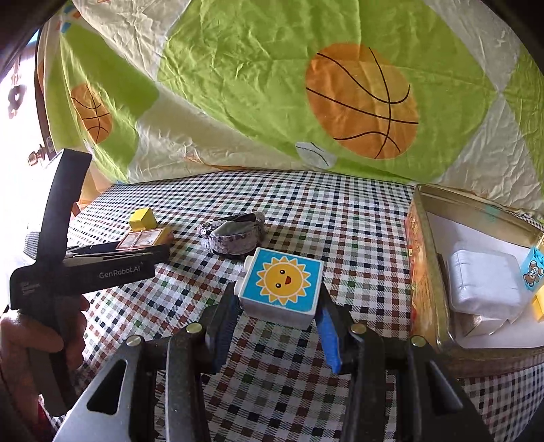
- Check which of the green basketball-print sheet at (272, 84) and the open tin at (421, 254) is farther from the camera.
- The green basketball-print sheet.
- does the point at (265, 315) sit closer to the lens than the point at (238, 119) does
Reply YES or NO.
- YES.
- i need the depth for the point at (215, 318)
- 0.082m.
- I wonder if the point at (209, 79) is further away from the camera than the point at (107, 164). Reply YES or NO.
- NO.
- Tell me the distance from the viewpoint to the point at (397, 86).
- 0.178m.
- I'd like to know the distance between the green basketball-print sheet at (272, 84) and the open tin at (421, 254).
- 0.253m.
